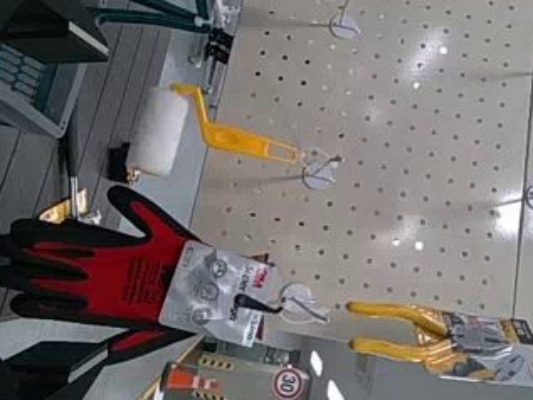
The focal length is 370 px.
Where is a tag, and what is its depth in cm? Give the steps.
Position in the image: (216, 274)
Opposite edges: (205, 334), (231, 252)
Apparent size = √((231 − 205)² + (334 − 252)²) = 86 px
Actual size ≈ 7.4 cm
Depth = focal length × actual size ÷ apparent size = 370 × 7.4 ÷ 86 = 31.8 cm
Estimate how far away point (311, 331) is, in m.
0.413
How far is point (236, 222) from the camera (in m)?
0.423
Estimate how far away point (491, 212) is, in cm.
44.9
